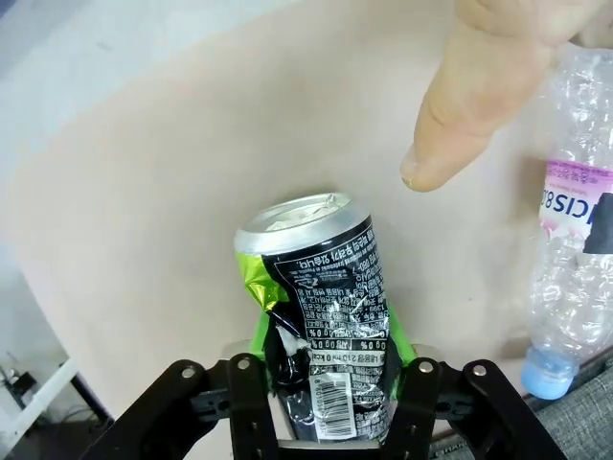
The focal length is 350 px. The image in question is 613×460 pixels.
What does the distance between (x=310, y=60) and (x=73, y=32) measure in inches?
5.10

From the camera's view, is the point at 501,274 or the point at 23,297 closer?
the point at 501,274

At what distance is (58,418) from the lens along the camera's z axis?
1.226 m

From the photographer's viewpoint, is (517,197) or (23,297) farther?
(23,297)

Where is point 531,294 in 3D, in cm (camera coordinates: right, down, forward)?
(11.9, 3.2, 16.0)

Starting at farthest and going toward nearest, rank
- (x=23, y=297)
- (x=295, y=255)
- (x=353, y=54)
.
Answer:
(x=23, y=297) → (x=353, y=54) → (x=295, y=255)

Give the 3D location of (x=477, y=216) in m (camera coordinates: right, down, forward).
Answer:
(0.079, -0.009, 0.151)

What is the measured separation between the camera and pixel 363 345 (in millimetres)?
121

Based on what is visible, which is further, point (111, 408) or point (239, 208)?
point (111, 408)

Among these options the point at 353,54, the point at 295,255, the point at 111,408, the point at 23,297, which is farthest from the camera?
the point at 23,297

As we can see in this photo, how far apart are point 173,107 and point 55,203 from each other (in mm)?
90

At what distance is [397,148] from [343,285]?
0.066m

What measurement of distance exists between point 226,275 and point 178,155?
61 mm

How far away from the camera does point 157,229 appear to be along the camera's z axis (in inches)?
6.21

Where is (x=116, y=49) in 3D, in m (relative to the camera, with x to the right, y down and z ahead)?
(-0.094, -0.090, 0.133)

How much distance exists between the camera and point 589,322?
117 mm

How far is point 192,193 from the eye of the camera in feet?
0.499

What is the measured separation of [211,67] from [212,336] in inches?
5.20

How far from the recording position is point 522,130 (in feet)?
0.455

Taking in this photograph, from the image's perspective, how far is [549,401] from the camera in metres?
0.172

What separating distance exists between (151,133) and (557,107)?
0.647 feet

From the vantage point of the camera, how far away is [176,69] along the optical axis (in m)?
0.137

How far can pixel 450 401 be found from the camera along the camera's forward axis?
0.094m
